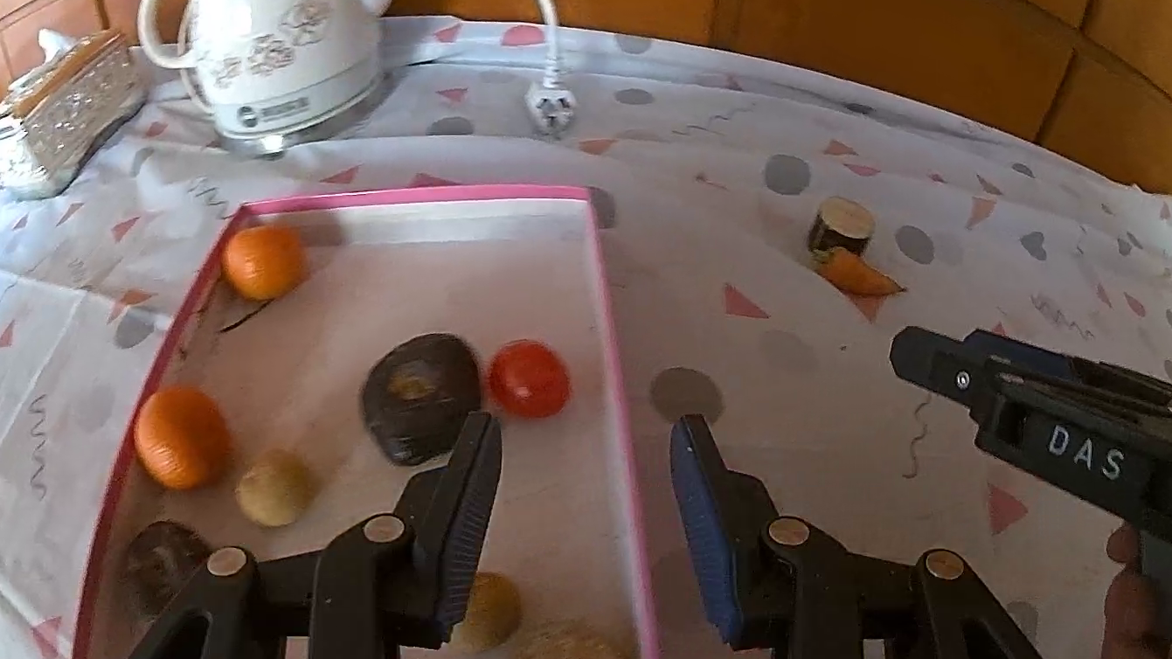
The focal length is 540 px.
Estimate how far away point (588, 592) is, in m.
0.154
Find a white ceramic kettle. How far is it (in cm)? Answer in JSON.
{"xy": [288, 4], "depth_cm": 27.7}
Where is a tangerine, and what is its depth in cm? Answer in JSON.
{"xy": [182, 431], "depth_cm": 14.7}
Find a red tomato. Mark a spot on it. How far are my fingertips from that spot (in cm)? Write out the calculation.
Where the fingertips would meet: at (581, 424), depth ≈ 13.1 cm
Red tomato: at (531, 384), depth ≈ 18.6 cm
Ahead = object depth − fingertip depth = 18.6 − 13.1 = 5.5 cm
Right of the fingertips ≈ -1.8 cm
Down from the fingertips ≈ 0.0 cm
Total distance = √(ahead² + right² + down²) = √(5.5² + (-1.8)² + 0.0²) = 5.8 cm
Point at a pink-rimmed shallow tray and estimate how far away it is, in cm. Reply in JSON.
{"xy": [492, 265], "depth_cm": 25.7}
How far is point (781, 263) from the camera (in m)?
0.276
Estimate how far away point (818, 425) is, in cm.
20.9
